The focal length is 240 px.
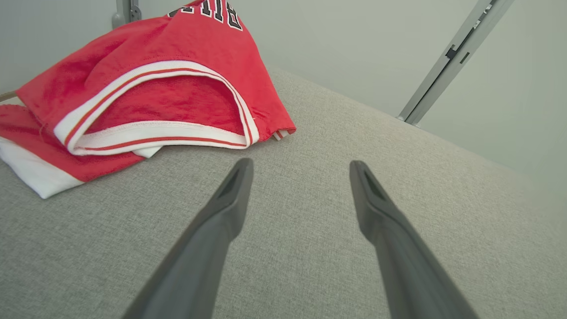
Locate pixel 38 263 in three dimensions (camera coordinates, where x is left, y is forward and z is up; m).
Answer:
(0.158, 0.154, -0.068)

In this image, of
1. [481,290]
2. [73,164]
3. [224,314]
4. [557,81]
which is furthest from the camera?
[557,81]

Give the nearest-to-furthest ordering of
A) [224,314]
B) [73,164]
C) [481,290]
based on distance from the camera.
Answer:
[224,314]
[73,164]
[481,290]

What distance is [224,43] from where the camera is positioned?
0.267m

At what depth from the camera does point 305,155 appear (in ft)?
0.935

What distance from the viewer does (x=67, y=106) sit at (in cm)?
18.3

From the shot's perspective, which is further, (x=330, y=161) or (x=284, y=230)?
(x=330, y=161)

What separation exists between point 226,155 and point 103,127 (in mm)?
106

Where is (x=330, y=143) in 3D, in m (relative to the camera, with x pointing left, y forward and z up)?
(-0.062, 0.315, 0.021)

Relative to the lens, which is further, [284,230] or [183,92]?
[183,92]

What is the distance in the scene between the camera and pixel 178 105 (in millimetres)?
231

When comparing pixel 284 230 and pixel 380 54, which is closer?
pixel 284 230

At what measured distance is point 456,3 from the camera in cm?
59.9

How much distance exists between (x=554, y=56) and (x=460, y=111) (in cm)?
27.3

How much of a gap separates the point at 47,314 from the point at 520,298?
0.403 metres

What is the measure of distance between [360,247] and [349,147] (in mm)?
142

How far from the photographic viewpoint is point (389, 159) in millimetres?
333

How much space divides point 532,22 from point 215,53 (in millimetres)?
841

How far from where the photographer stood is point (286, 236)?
0.689ft

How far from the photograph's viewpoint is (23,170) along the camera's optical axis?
0.582ft

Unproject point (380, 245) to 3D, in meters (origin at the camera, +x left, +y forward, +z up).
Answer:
(-0.031, 0.075, -0.027)

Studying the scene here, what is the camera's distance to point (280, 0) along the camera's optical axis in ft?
2.271

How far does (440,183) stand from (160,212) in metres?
0.347
